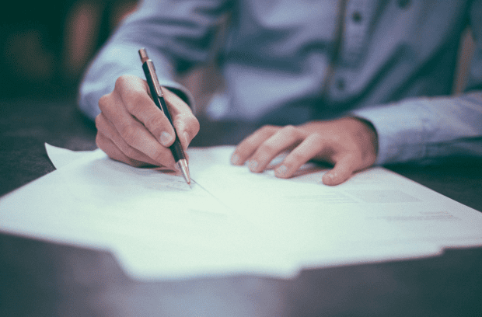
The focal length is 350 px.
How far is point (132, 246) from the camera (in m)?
0.20
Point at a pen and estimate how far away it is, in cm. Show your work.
Pixel: (164, 109)
Endpoints: (142, 48), (189, 183)
Span in pixels = sqrt((189 - 142)**2 + (183 - 48)**2) = 143 px
True span ~ 13.2 cm
Distance from the camera = focal length * true span / span in pixels = 350 * 13.2 / 143 = 32.3 cm
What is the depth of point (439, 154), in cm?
40.7
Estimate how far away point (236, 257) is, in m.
0.20
